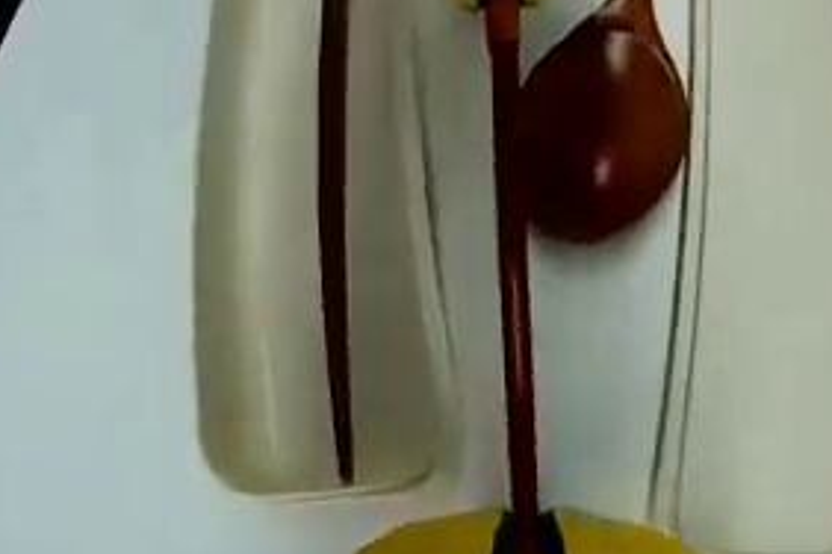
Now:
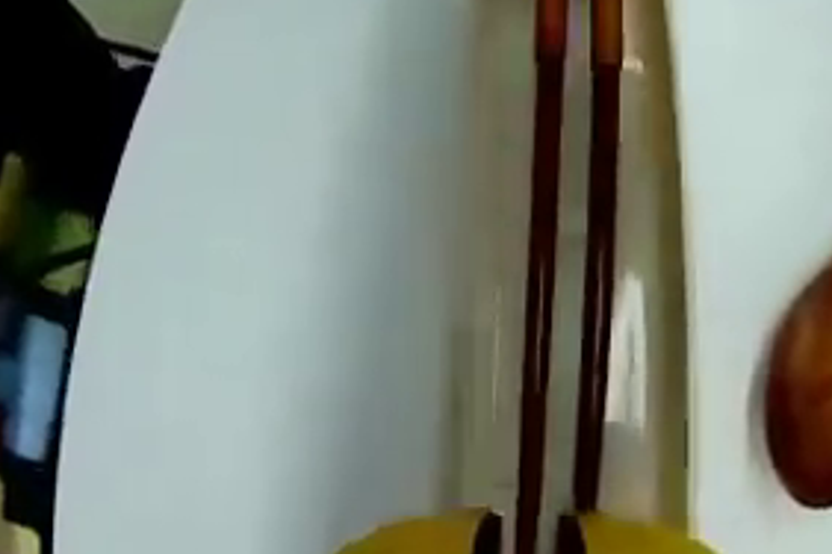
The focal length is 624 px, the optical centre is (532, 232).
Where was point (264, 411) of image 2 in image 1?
[67, 195]
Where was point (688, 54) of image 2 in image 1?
out of view
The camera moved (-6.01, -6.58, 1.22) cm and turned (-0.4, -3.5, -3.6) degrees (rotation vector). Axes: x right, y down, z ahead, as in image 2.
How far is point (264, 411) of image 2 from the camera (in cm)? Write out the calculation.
In image 1: (67, 195)
Lens distortion: too large to triangulate
Depth by eye: about 14.4 cm
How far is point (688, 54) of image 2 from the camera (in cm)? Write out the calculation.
In image 1: out of view, so can't triangulate
Depth by eye: about 17.0 cm
